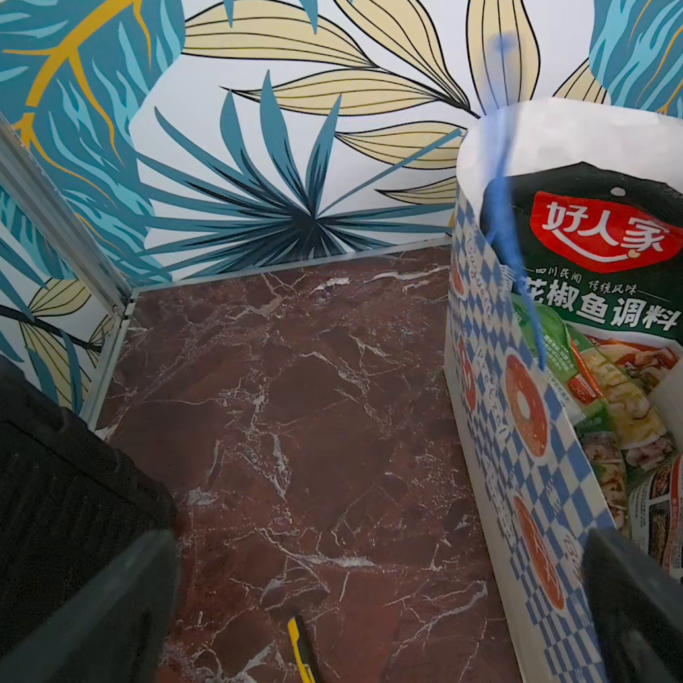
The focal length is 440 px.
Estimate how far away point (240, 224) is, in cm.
61.5
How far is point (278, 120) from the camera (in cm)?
51.9
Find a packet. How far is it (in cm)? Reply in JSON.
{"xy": [636, 263], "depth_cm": 33.1}
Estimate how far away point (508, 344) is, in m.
0.22
